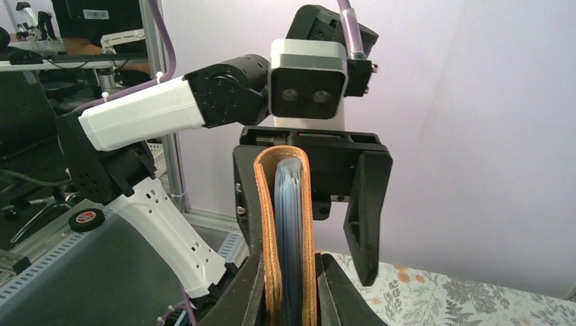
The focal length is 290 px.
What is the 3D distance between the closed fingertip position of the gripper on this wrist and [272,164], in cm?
4.2

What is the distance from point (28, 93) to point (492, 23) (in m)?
2.316

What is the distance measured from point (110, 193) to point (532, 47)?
69.3cm

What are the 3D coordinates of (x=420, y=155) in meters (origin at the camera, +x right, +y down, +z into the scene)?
(0.276, -0.022, 0.613)

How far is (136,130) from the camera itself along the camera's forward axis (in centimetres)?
33.6

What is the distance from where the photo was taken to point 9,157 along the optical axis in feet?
5.427

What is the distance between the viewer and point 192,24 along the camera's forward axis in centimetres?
60.7

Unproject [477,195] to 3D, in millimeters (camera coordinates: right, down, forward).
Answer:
(406, 64, 625)

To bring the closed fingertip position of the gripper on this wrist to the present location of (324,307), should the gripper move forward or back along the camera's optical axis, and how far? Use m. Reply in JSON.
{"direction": "back", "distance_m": 0.034}

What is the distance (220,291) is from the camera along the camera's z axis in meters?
0.455

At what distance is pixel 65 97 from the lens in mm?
2661

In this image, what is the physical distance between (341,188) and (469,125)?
0.481 m

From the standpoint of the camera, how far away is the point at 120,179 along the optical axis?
383mm

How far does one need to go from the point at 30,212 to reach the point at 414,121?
208.0 centimetres

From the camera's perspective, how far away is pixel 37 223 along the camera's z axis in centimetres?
166.2

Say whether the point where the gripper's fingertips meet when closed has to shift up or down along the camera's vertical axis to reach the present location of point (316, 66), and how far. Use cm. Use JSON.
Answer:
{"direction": "up", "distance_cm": 8.5}

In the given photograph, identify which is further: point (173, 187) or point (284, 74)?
point (173, 187)

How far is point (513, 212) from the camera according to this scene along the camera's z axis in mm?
624

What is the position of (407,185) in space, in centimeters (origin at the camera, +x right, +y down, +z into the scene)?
(26.6, 4.3, 65.1)

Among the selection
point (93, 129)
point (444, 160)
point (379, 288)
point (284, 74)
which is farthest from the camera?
point (379, 288)

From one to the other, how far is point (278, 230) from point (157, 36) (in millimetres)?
661

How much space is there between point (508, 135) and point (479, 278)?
38.4 centimetres

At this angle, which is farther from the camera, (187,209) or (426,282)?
(187,209)

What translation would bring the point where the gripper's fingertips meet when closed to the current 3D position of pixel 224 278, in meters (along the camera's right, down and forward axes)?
(-0.107, 0.150, 0.378)

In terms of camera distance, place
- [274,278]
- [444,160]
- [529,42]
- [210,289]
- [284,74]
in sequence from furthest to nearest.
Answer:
[444,160] > [529,42] > [210,289] > [284,74] > [274,278]

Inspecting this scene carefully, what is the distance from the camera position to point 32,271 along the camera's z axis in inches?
24.95

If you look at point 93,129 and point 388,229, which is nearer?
point 93,129
